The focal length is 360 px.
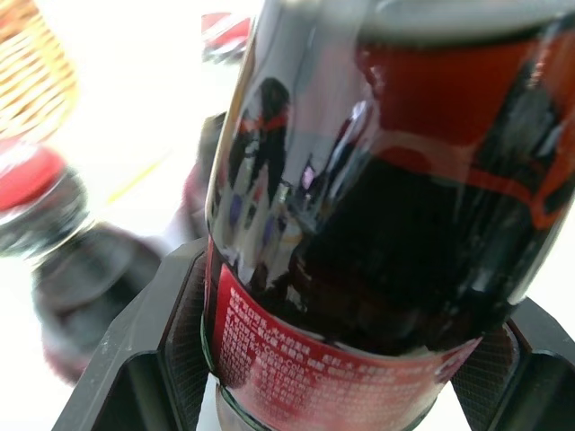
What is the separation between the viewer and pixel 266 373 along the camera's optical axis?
6.0 cm

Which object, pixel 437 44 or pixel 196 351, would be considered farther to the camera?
pixel 196 351

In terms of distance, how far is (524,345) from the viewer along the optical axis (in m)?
0.06

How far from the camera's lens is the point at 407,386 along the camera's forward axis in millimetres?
59

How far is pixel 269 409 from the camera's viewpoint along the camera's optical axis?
0.211ft

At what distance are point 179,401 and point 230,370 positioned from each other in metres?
0.01

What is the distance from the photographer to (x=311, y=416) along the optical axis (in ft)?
0.20

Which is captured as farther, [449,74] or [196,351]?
[196,351]

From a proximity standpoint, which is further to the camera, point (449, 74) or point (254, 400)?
point (254, 400)

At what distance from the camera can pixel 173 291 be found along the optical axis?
68 mm

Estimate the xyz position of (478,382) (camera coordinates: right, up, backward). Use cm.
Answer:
(3.7, -3.2, -6.8)

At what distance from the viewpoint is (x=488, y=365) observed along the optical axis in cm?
6.6

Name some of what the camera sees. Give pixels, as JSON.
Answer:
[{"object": "cola bottle", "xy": [377, 206]}]

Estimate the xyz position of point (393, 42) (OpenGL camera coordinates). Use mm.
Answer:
(13, 22, -44)

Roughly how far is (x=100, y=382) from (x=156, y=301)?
16 millimetres

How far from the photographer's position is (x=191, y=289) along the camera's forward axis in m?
0.07

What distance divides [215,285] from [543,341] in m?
0.06
